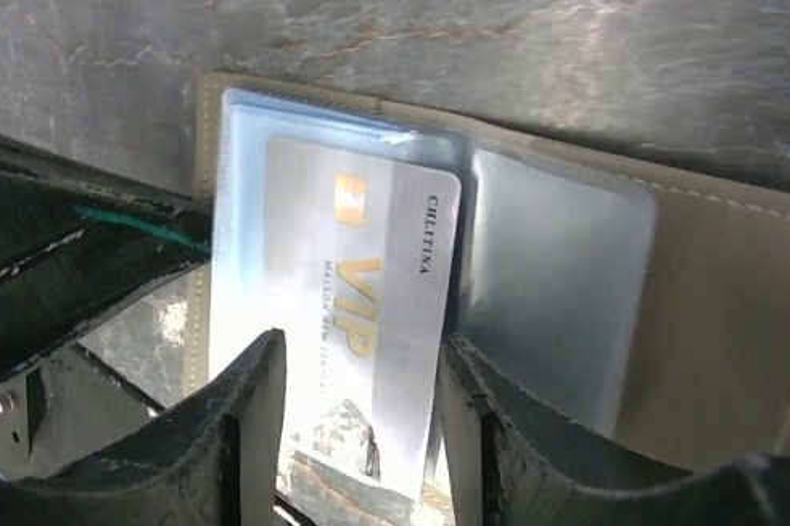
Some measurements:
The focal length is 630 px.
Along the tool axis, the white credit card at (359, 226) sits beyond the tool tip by 2.3 centimetres.
